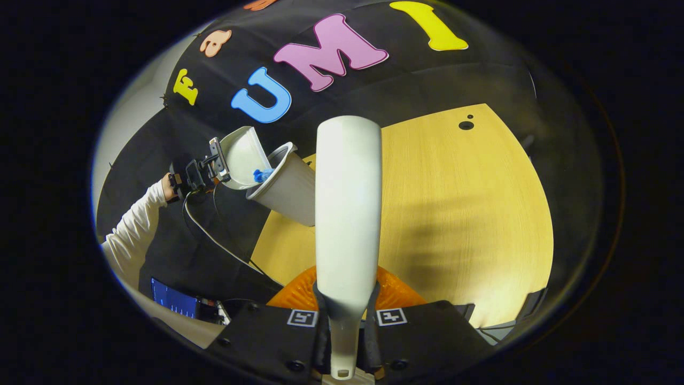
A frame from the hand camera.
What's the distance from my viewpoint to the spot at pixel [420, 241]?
About 12.9in.
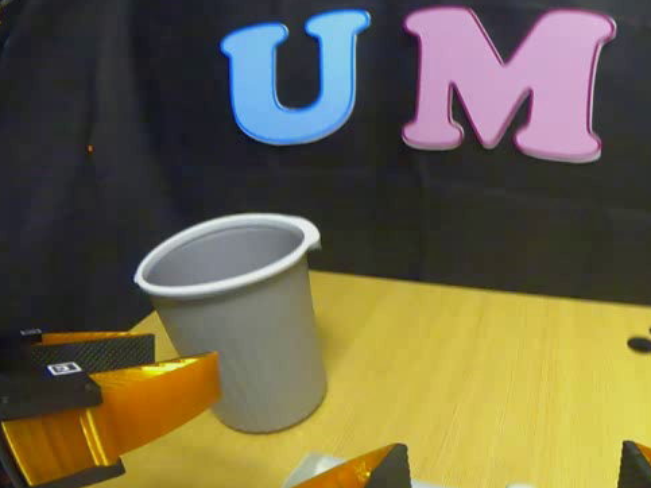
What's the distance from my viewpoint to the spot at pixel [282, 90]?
About 24.9in.
